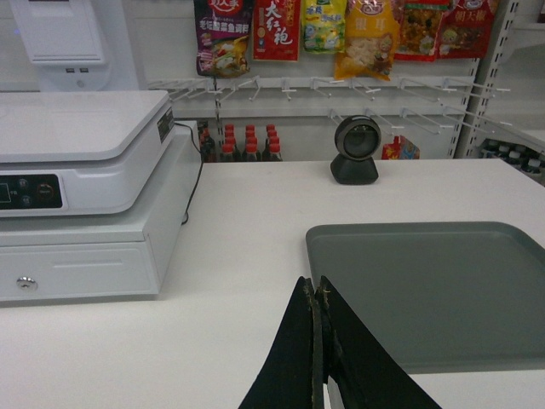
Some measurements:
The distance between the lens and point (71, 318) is 0.395 m.
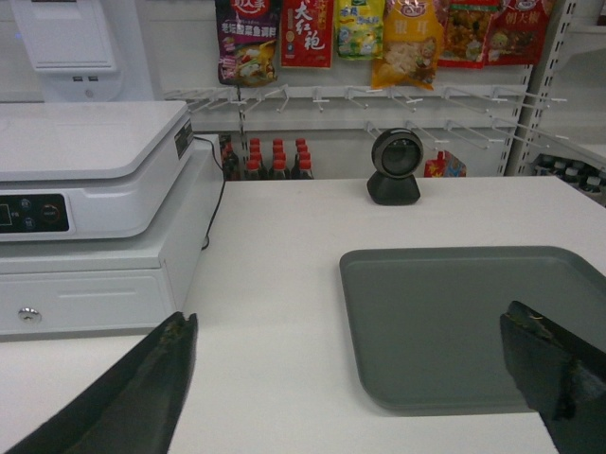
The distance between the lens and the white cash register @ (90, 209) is 0.344 m.
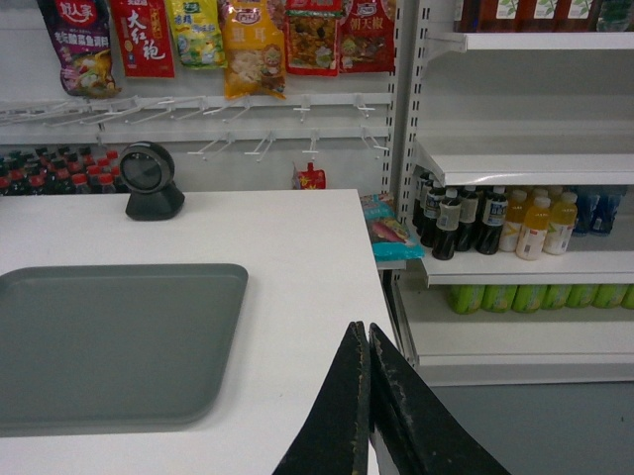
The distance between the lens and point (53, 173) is 1.068 m.
